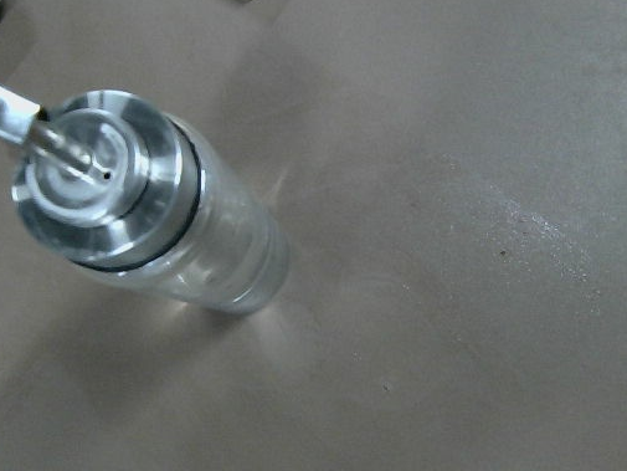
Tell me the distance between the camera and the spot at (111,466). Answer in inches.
12.3in

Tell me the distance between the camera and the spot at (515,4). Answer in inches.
13.1in

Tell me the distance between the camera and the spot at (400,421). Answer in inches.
11.8in

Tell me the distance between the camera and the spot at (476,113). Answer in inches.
12.7in

